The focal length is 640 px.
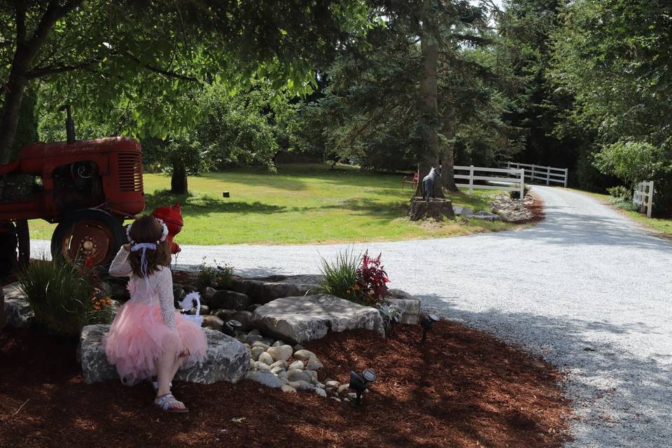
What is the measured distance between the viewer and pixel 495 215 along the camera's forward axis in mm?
18375

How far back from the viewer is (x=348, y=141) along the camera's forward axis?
73.3ft

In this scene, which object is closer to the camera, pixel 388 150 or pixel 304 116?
pixel 388 150

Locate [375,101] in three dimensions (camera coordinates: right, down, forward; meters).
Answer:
(1.24, -3.87, 20.14)

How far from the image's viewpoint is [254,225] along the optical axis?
1705 centimetres

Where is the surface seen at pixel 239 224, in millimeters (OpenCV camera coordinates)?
(-2601, 9, 17297)

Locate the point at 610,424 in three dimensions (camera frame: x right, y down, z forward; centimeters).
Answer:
(179, 131, 418)

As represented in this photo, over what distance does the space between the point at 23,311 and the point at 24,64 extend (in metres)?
3.02

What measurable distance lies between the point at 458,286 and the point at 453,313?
5.69ft

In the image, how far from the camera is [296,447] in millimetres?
3340

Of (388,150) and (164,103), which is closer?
(164,103)

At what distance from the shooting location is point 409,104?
20.8m

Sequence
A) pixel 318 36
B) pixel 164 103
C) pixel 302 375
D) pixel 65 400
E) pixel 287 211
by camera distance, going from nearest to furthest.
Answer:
1. pixel 65 400
2. pixel 302 375
3. pixel 318 36
4. pixel 164 103
5. pixel 287 211

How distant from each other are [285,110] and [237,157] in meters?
2.59

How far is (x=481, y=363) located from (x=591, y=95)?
1892 centimetres

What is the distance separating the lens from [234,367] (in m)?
4.05

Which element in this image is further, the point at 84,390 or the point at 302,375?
the point at 302,375

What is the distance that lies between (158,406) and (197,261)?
23.6ft

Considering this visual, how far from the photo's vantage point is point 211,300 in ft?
20.4

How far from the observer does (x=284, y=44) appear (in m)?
5.55

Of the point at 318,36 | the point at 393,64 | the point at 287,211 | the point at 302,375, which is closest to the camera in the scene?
the point at 302,375

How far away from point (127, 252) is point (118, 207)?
118 inches

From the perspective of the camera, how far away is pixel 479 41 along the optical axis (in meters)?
21.3
